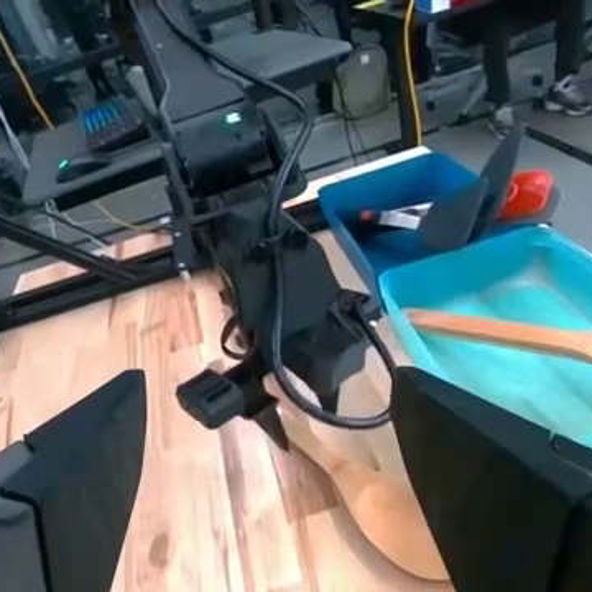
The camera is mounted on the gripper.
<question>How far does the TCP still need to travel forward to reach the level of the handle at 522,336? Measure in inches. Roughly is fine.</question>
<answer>Roughly 12 in.</answer>
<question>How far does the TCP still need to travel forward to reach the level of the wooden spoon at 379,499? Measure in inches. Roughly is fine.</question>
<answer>Roughly 9 in.</answer>
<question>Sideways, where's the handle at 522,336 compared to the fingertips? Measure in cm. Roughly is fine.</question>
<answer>Right by 24 cm.</answer>
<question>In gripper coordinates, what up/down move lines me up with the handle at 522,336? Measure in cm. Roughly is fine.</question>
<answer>Down by 13 cm.</answer>
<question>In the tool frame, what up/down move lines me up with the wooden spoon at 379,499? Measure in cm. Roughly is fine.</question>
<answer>Down by 24 cm.</answer>
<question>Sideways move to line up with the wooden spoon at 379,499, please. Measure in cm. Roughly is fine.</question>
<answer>Right by 11 cm.</answer>
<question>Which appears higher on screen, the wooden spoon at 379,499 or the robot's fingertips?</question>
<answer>The robot's fingertips.</answer>
